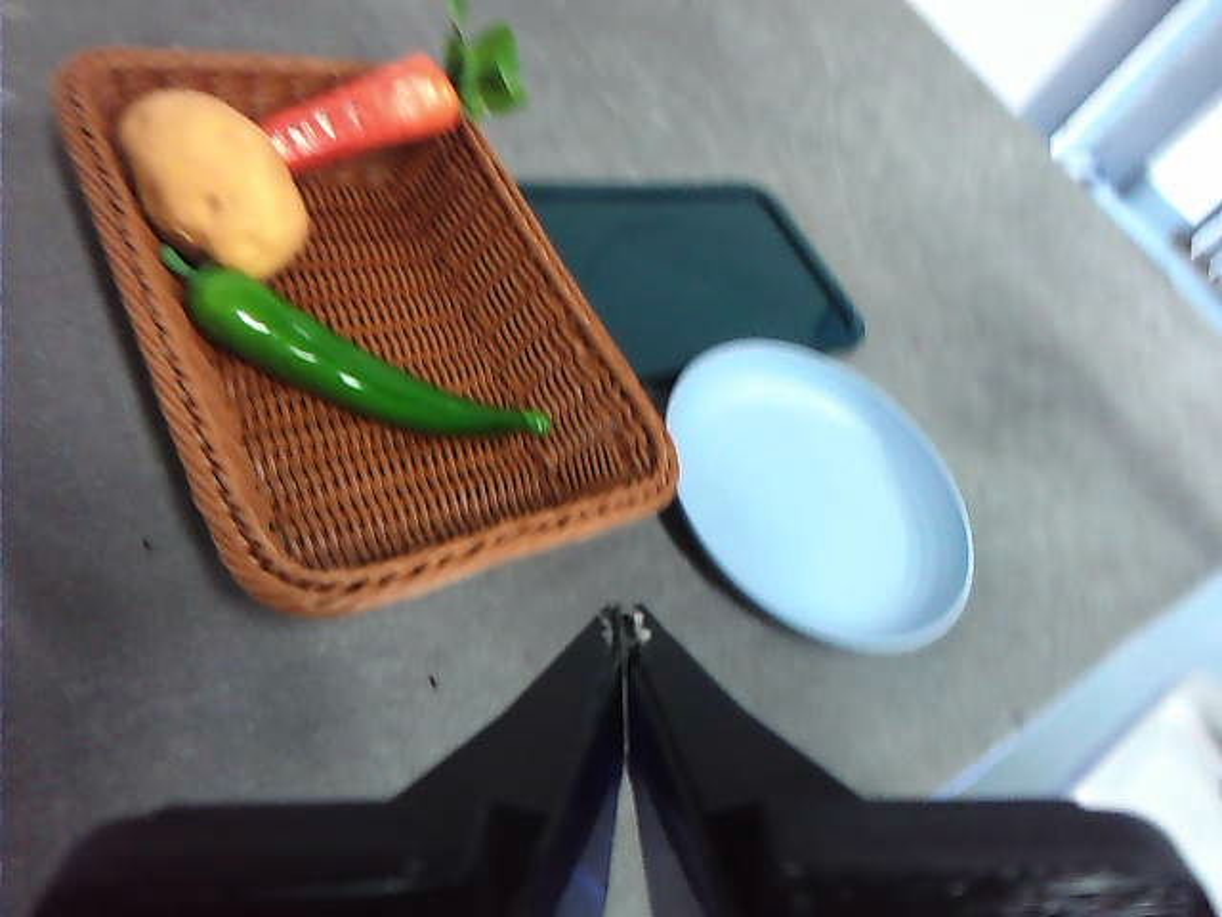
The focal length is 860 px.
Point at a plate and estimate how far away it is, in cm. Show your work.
Pixel: (821, 497)
Edges: (692, 361), (942, 634)
Size in pixels = √((942 - 692)² + (634 - 361)²) = 370 px
Physical size ≈ 19.7 cm
Depth = focal length · physical size / size in pixels = 860 · 19.7 / 370 = 45.8 cm
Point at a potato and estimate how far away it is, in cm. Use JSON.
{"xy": [212, 176], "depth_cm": 36.1}
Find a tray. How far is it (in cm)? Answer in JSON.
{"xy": [697, 258], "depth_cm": 57.6}
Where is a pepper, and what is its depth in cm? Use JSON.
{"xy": [346, 362], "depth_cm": 37.3}
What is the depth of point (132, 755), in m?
0.294
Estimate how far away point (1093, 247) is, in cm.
85.7
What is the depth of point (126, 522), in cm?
33.4
